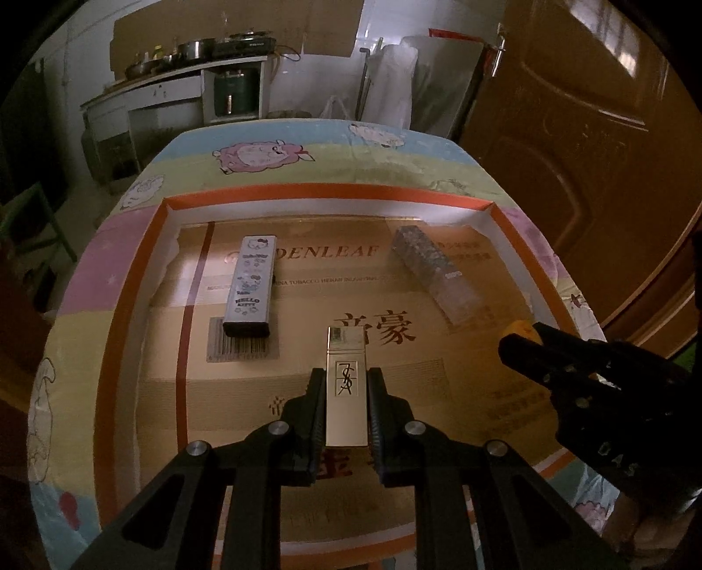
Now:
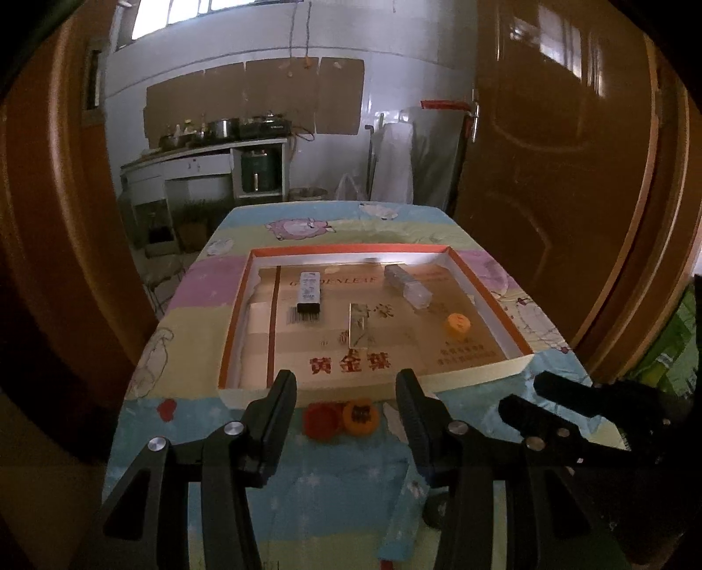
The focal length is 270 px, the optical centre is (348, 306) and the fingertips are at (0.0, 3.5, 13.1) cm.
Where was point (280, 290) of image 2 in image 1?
[204, 280]
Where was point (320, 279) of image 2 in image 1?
[276, 252]
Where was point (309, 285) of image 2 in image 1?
[254, 270]
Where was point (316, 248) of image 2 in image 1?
[278, 189]
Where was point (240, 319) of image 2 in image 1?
[132, 344]
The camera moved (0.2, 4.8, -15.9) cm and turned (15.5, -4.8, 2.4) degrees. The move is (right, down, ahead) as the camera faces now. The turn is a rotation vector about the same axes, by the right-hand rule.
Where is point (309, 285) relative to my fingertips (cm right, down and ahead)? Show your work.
In image 1: (254, 270)
Lens distortion: small
Without the rotation = (254, 270) rotated by (-15.5, 4.8, -2.4) degrees = (279, 347)
Disparity in y = 347 − 285 = 62 px
Pixels from centre = 347 − 306 = 41 px
Depth = (focal length × move down − pixels from centre × move ahead) / disparity = (270 × 4.8 − 41 × (-15.9)) / 62 = (1296 − (-651.9)) / 62 = 1947.9 / 62 = 31.4 cm
Right of the camera = (x − centre x) × depth / focal length = (309 − 348) × 31.4 / 270 = -4.5 cm
Down from the camera = (y − centre y) × depth / focal length = (285 − 306) × 31.4 / 270 = -2.4 cm
Offset = (right, down, depth) − fingertips = (-4.5, -2.4, 31.4) − (0.0, 3.5, 13.1) = (-4.5, -5.9, 18.3) cm
Is that point where the fingertips would close? no
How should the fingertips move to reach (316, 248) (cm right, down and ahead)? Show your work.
In image 1: (278, 189)
Lens distortion: too large to triangulate
Depth ≈ 36.8 cm
Right of the camera ≈ -4.4 cm
Down from the camera ≈ -8.1 cm
Offset = (right, down, depth) − fingertips = (-4.4, -8.1, 36.8) − (0.0, 3.5, 13.1) = (-4.4, -11.6, 23.7) cm
Is that point where the fingertips would close? no
